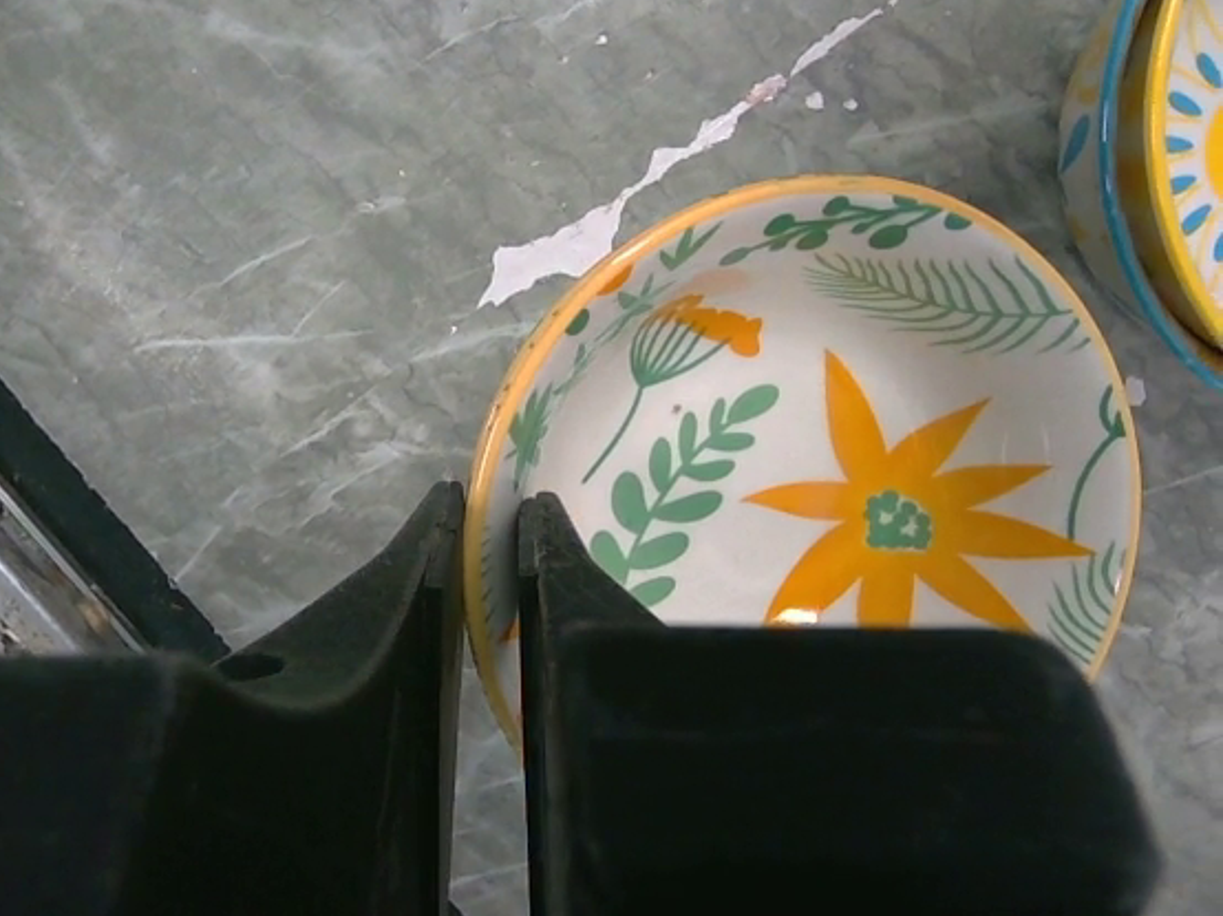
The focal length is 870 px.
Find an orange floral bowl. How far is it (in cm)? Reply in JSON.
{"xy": [822, 405], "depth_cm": 18.2}
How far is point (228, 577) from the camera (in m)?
0.21
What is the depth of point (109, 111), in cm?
19.6
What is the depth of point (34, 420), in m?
0.21
